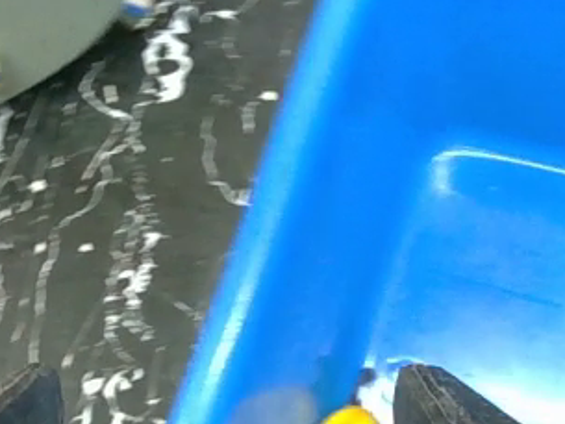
The estimated depth of point (330, 32) from the camera is 0.292 metres.
Point (247, 247) sits 0.272 metres from the camera.
A string stretched from point (78, 343) to point (330, 32) would measure 0.212 metres.
distance from point (477, 223) to point (317, 160) is roughly 0.127 metres
